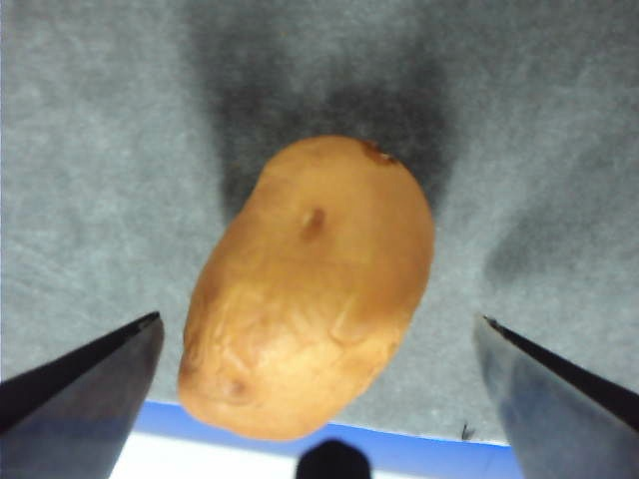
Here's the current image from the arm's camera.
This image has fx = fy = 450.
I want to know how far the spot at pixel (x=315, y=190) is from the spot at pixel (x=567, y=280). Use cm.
9.2cm.

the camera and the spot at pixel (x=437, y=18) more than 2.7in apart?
Yes.

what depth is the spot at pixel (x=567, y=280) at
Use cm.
14.5cm.

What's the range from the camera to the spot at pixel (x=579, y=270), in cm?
14.3cm.

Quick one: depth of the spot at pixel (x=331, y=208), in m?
0.104m.

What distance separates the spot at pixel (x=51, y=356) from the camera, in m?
0.201m.

